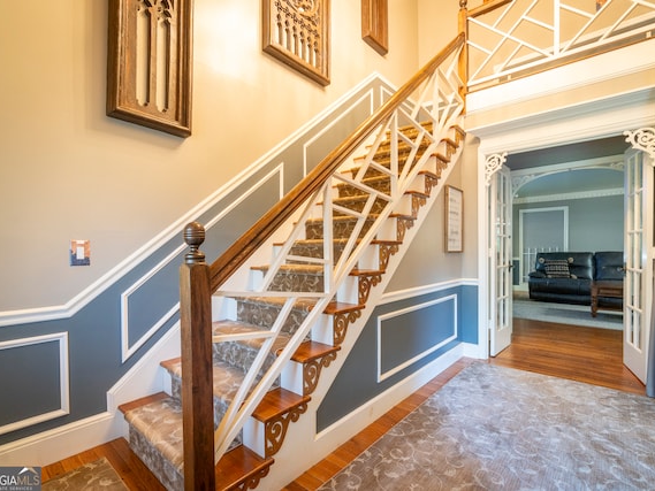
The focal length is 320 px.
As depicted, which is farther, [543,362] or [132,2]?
[543,362]

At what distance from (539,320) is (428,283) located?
3.33 m

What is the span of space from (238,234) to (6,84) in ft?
4.40

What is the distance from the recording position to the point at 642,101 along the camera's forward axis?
2.35 m

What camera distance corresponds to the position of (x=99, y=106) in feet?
5.82

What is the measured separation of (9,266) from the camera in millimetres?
1540

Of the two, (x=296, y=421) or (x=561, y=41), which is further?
(x=561, y=41)

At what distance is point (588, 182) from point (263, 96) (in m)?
7.49

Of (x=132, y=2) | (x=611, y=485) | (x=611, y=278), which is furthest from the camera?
(x=611, y=278)

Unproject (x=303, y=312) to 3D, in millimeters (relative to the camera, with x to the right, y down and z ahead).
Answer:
(-129, 359, 1744)

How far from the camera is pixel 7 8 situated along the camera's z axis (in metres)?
1.52

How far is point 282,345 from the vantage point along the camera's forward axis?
1.69 m

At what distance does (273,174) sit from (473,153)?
202cm

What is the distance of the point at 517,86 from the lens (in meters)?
2.80

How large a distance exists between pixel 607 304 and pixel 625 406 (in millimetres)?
3962

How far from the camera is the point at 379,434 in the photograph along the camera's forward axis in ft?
6.27

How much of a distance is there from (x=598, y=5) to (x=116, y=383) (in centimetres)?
533

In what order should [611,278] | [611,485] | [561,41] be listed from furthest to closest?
[611,278]
[561,41]
[611,485]

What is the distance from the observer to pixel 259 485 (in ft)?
4.53

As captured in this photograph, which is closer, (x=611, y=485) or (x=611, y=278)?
(x=611, y=485)

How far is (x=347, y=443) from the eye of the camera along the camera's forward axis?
71.8 inches

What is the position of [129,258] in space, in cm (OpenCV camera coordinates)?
(-112, 7, 186)

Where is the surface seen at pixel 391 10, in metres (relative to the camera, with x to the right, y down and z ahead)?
(0.79, -2.88, 3.97)
